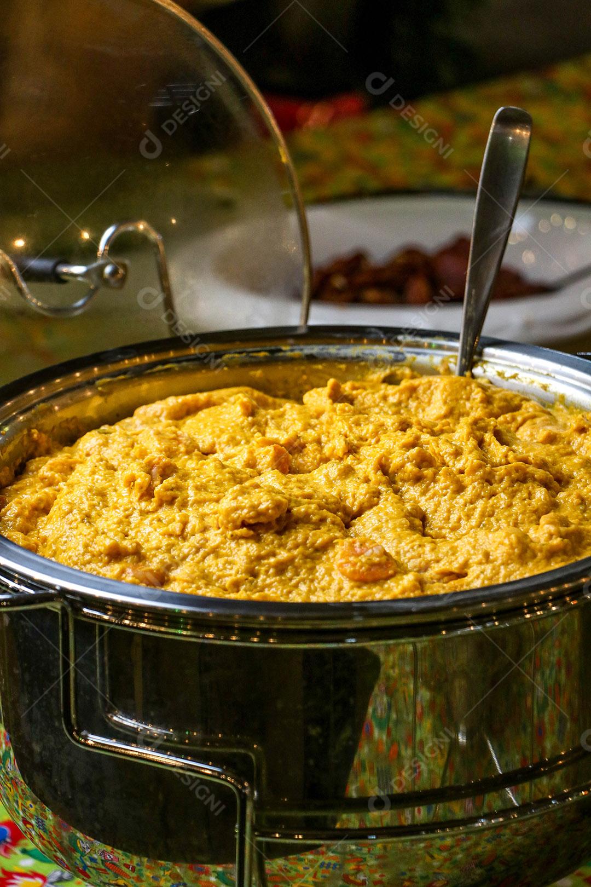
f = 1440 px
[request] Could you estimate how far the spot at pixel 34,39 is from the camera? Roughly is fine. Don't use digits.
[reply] seven hundred ninety-five millimetres
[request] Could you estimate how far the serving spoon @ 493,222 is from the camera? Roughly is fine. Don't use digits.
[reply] eight hundred nine millimetres
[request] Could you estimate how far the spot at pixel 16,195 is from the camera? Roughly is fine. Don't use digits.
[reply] eight hundred nine millimetres
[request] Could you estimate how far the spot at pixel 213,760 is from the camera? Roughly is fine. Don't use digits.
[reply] five hundred ninety-one millimetres
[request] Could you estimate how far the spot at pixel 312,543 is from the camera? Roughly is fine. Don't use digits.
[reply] six hundred sixty-eight millimetres
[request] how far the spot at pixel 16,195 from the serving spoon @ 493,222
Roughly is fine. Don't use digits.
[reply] two hundred sixty-eight millimetres
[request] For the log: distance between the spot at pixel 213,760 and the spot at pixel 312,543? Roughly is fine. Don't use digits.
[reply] one hundred twenty-one millimetres
